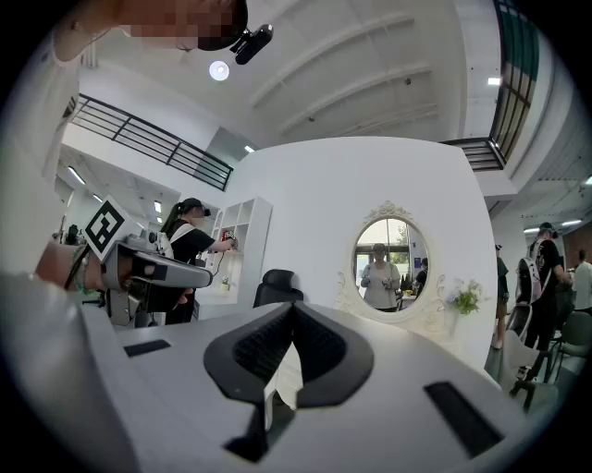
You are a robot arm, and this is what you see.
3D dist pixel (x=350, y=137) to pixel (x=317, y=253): 123.2 cm
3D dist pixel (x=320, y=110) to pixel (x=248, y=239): 465.5 cm
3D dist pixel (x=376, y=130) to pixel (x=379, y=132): 13.7 cm
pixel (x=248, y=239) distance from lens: 139.1 cm
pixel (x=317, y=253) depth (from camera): 111.1 cm
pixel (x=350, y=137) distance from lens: 123.0 cm
